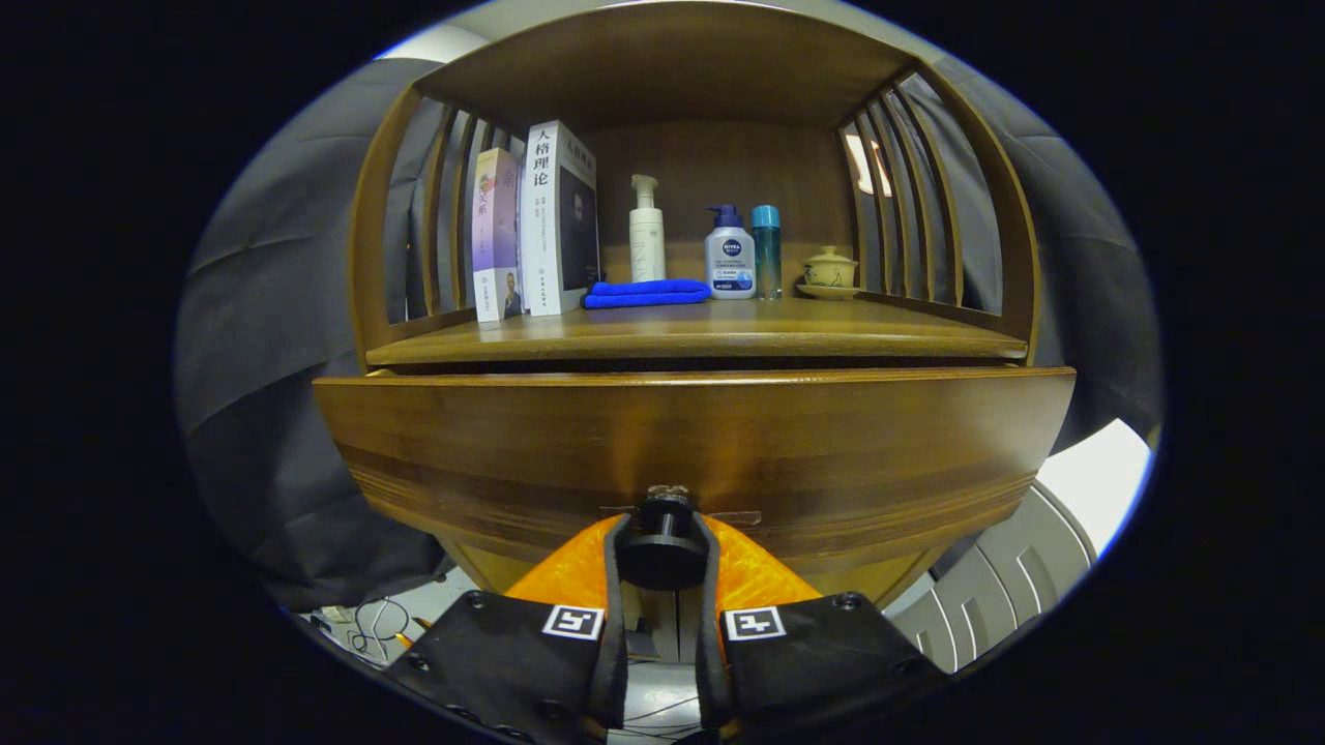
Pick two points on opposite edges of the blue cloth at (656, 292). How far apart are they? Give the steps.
Physical size ≈ 13.7 cm
Opposite edges: (584, 296), (710, 290)
Size in pixels = √((710 - 584)² + (296 - 290)²) = 126 px
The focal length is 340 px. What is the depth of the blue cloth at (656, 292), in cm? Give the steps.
Distance = focal length × physical size / size in pixels = 340 × 13.7 / 126 = 37.0 cm
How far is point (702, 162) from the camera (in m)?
0.42
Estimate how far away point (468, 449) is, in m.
0.15
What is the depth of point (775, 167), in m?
0.41
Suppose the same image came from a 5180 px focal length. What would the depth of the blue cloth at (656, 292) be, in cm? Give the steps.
Distance = focal length × physical size / size in pixels = 5180 × 13.7 / 126 = 563.2 cm
